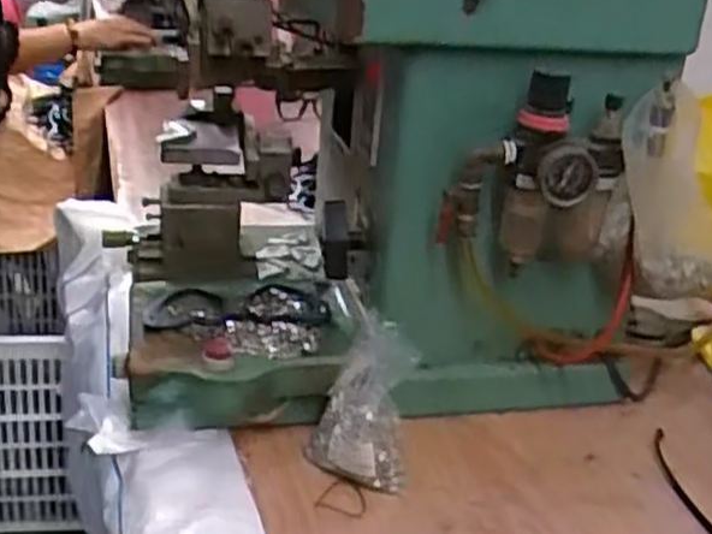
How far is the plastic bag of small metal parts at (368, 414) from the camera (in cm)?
64.4
